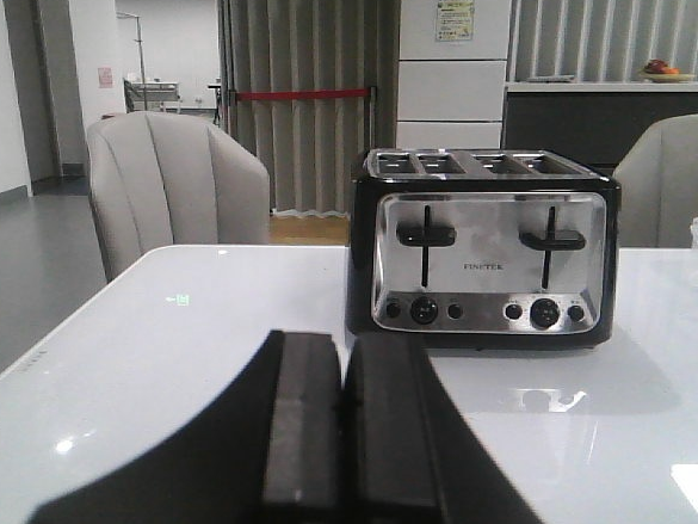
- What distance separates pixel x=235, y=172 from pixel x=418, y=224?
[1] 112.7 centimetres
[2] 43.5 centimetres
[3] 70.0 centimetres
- [1]
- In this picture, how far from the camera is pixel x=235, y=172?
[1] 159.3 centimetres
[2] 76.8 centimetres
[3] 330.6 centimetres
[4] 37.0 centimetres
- [1]
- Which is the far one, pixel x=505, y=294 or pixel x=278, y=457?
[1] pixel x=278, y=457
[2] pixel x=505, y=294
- [2]
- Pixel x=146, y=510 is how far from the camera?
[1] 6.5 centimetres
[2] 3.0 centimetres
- [1]
